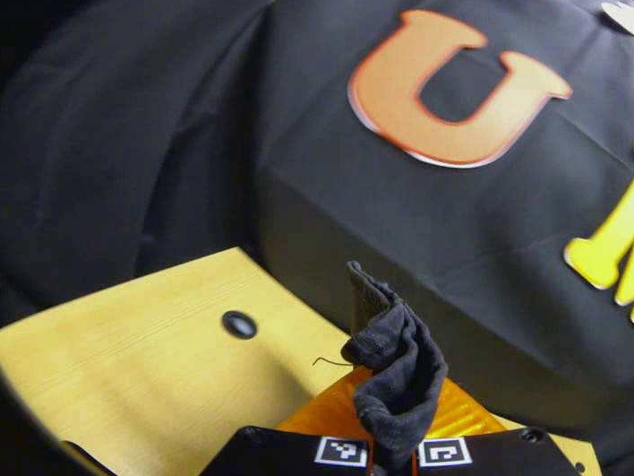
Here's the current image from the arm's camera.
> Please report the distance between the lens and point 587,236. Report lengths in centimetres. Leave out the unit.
27.6
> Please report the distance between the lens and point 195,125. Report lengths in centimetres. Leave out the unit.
50.0
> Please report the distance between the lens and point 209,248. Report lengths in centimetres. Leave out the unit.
62.8
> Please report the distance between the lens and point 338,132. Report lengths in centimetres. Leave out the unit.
41.6
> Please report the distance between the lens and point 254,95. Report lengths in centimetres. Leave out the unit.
45.4
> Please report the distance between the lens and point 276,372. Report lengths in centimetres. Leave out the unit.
38.8
